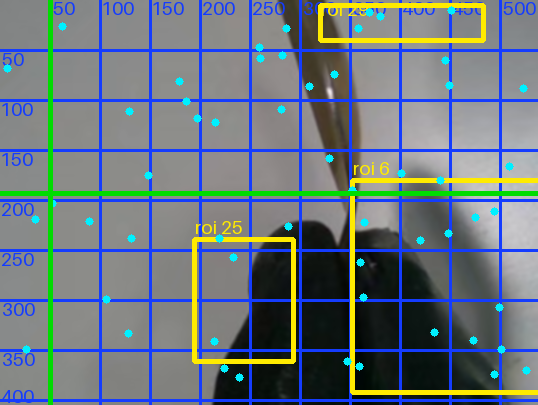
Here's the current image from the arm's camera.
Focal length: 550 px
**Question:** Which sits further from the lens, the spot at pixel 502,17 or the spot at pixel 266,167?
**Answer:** the spot at pixel 266,167

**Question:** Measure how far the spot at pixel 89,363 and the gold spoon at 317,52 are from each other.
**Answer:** 16.2 centimeters

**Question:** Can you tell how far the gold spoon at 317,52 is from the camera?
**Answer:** 9.4 centimeters

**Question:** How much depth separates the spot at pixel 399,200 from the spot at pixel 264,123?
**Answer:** 4.4 centimeters

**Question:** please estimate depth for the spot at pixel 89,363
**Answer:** 20.9 centimeters

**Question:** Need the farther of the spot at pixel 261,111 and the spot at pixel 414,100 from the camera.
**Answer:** the spot at pixel 261,111

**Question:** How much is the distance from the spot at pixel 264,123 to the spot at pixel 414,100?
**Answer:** 5.7 centimeters

